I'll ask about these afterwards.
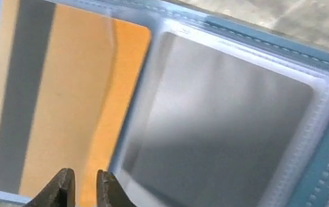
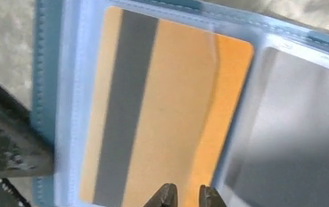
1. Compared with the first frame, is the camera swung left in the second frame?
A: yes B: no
A
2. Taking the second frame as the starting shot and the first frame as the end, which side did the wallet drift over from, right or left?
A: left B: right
B
